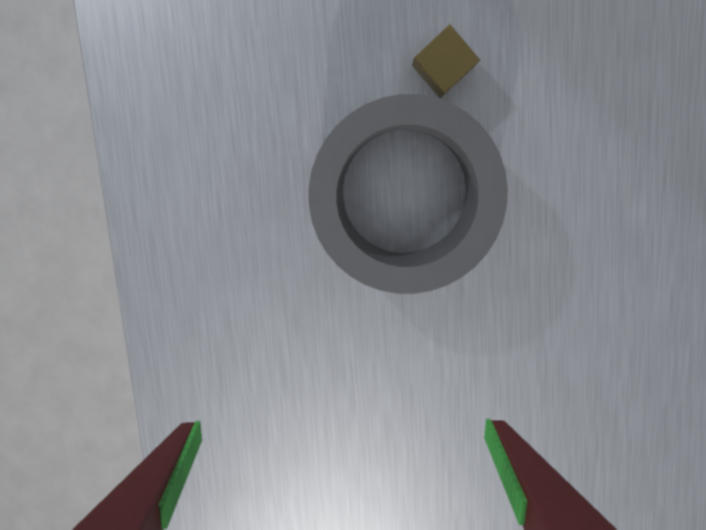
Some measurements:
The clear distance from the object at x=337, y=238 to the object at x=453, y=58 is 7mm.
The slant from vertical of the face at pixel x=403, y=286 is 90 degrees.
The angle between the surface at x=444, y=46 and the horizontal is 0 degrees.
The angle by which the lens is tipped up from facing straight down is 11 degrees.
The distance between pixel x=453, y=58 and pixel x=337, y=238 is 117mm.
